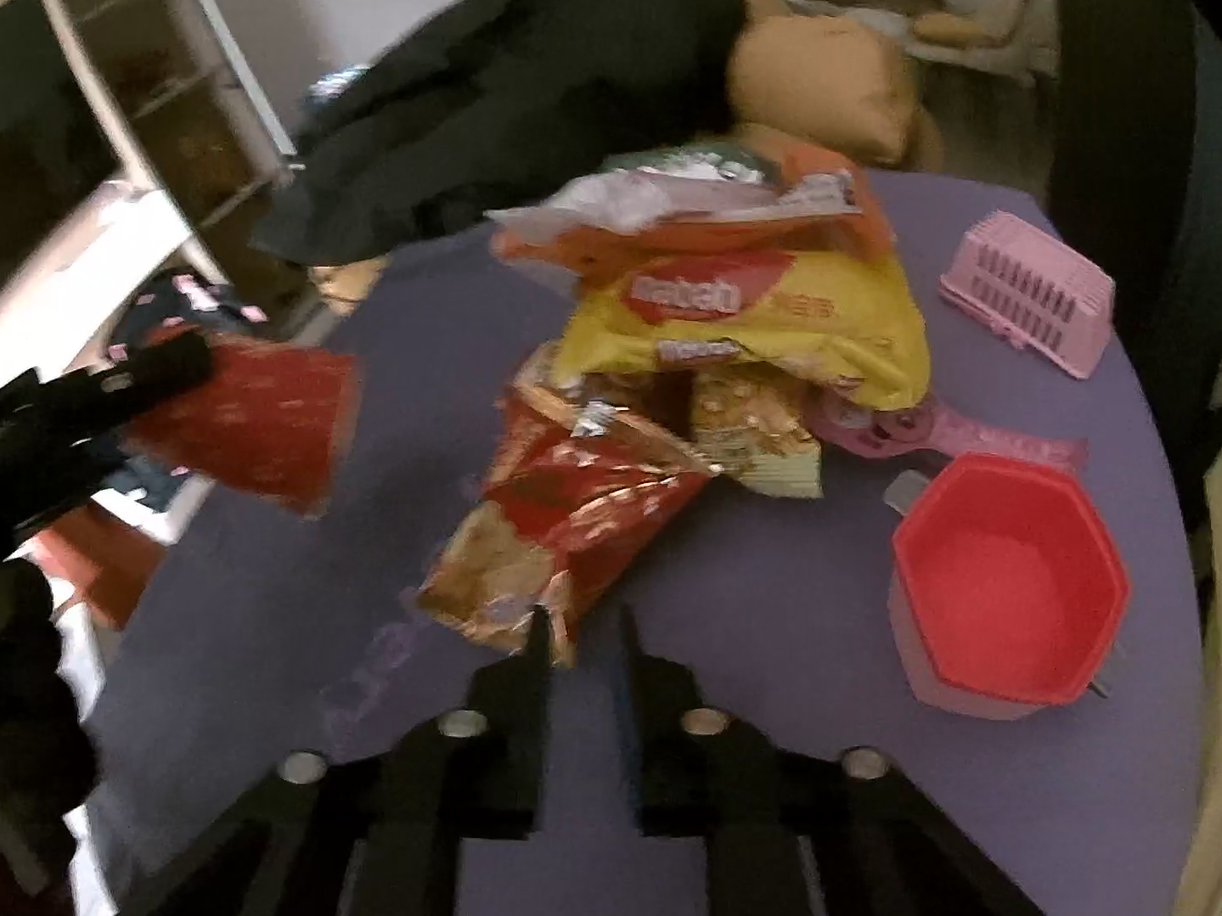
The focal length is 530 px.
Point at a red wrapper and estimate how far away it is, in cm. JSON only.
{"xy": [568, 508], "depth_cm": 15.4}
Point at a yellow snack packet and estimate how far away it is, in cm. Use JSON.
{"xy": [837, 321], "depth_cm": 13.3}
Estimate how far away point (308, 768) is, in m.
0.064
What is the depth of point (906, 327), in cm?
13.3
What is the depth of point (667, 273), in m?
0.154
